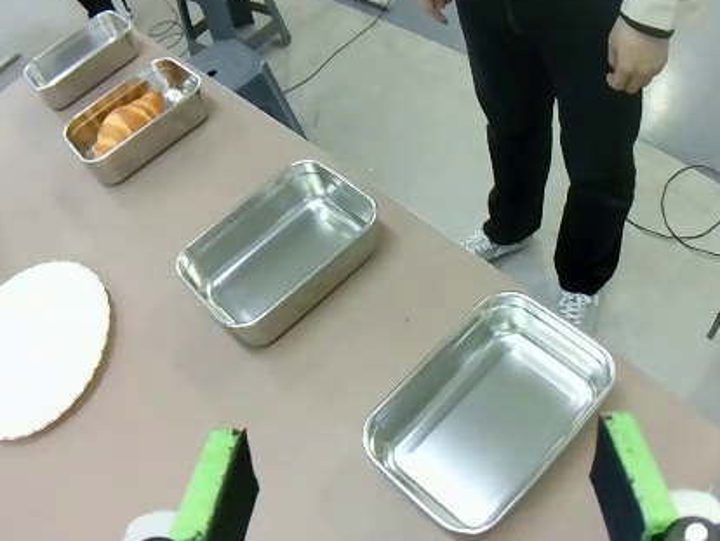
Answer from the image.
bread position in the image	(120, 119)
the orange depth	not in frame
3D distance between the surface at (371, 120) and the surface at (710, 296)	123.5 centimeters
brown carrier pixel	not in this picture
